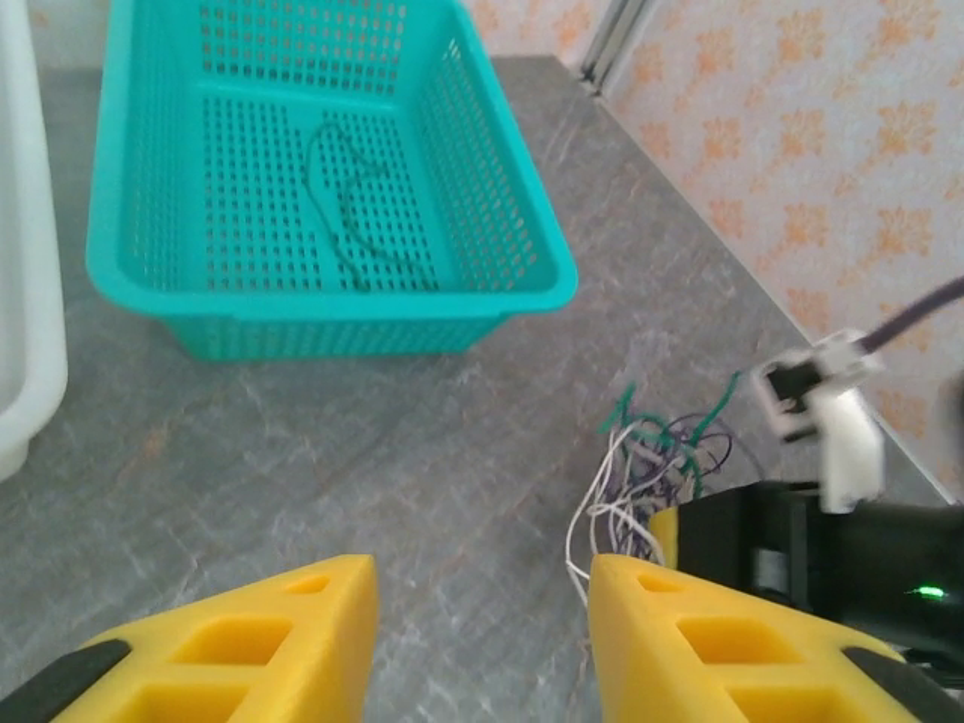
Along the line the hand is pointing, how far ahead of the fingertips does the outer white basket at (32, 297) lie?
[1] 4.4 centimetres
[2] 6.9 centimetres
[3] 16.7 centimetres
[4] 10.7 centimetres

3

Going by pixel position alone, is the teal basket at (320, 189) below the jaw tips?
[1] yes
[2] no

2

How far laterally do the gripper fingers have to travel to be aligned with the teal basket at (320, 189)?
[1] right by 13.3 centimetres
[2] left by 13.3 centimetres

2

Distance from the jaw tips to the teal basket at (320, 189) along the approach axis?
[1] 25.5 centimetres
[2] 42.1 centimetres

2

